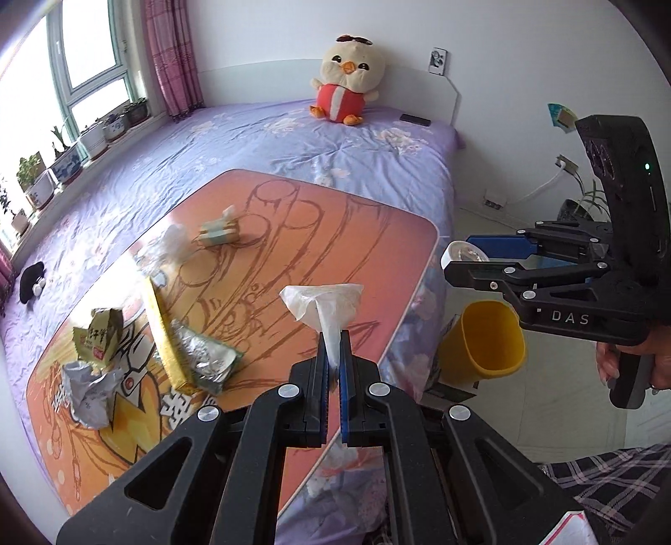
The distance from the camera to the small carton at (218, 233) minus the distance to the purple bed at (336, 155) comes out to -660 millimetres.
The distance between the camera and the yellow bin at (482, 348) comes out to 748 millimetres.
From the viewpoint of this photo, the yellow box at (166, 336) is 184 millimetres away.
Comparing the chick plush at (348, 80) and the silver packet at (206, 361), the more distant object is the chick plush.
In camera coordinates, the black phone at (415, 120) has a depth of 1108 millimetres.
